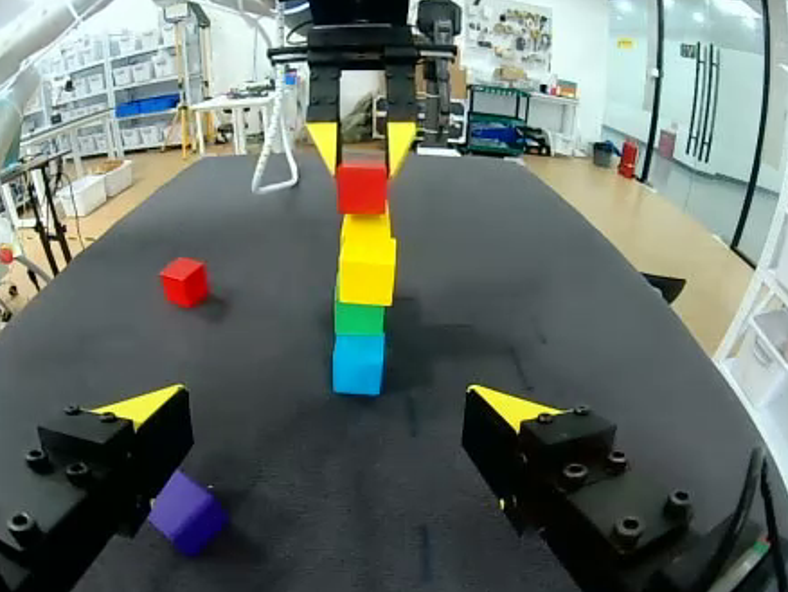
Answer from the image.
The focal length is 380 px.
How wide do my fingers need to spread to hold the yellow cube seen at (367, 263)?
3.0 cm
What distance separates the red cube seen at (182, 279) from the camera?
29.8 cm
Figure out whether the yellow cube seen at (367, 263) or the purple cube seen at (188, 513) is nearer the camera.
the purple cube
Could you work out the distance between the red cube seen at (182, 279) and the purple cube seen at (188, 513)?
20.4 cm
